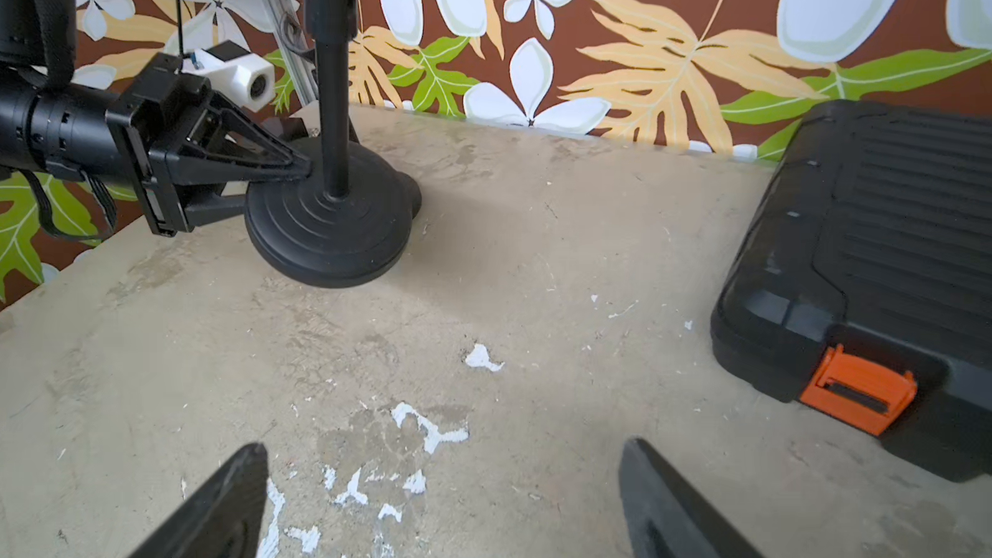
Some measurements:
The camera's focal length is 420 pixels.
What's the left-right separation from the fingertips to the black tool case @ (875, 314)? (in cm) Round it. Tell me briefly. I'd say 23 cm to the right.
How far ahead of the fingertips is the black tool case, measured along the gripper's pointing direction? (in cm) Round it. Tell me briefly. Something like 12 cm.
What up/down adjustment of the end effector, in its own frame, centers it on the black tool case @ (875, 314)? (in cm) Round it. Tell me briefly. You'd move 5 cm down.
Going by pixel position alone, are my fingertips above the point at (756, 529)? Yes.
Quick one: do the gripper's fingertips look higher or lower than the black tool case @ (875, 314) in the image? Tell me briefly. In the image, the gripper's fingertips appear lower than the black tool case @ (875, 314).
